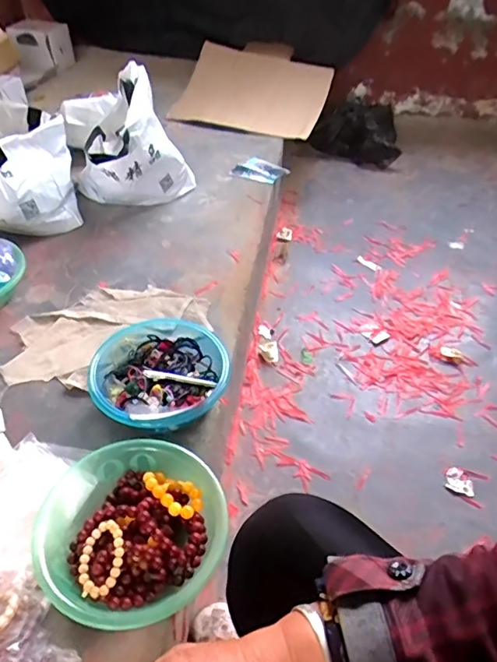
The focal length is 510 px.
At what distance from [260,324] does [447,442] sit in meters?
0.519

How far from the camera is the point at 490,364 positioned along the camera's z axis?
1206mm

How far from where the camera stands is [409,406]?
1113 mm

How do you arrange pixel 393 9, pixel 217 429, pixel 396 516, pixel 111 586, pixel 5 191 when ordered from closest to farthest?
pixel 111 586 < pixel 217 429 < pixel 396 516 < pixel 5 191 < pixel 393 9

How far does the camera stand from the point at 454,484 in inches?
38.45

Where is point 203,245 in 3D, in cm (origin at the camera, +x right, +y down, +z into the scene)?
(-10.7, -20.4, 120.8)

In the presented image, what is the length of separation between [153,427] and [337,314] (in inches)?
27.68

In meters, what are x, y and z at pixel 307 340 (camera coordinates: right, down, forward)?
(0.146, 0.024, 1.250)

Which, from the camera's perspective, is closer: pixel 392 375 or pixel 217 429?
pixel 217 429

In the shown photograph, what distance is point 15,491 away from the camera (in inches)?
28.44

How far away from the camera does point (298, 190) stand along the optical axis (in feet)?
6.307

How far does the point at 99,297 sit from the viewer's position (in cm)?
106.2

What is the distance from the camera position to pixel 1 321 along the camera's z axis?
1011mm

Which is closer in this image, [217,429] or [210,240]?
[217,429]

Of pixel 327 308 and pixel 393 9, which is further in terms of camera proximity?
pixel 393 9

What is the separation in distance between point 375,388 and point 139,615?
73.4 centimetres

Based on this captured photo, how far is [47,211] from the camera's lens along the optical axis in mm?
1205

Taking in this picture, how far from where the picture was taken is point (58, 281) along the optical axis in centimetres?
110.5

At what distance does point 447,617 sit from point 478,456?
2.520 ft

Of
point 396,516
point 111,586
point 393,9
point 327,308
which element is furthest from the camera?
point 393,9

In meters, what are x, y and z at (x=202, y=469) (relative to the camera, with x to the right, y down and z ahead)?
(-0.065, 0.195, 0.714)

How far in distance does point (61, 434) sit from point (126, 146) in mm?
652

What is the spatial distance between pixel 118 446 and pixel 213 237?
65.1cm
